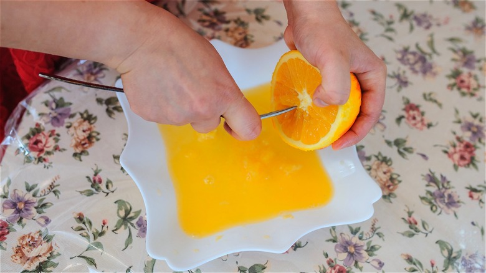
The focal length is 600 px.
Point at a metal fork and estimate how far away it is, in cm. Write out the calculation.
Position in the image: (121, 90)
Endpoints: (38, 75), (295, 108)
Apparent span = sqrt((295 - 38)**2 + (108 - 75)**2) = 259 px
Actual span ~ 17.7 cm
Distance from the camera = focal length * actual span / apparent span = 600 * 17.7 / 259 = 41.0 cm
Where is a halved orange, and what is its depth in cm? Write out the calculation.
Position in the image: (308, 114)
Endpoints: (277, 64), (336, 139)
Apparent span = sqrt((336 - 277)**2 + (139 - 64)**2) = 95 px
Actual span ~ 7.3 cm
Distance from the camera = focal length * actual span / apparent span = 600 * 7.3 / 95 = 46.1 cm
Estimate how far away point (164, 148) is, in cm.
48.0
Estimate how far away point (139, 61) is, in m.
0.383
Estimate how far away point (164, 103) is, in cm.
39.8
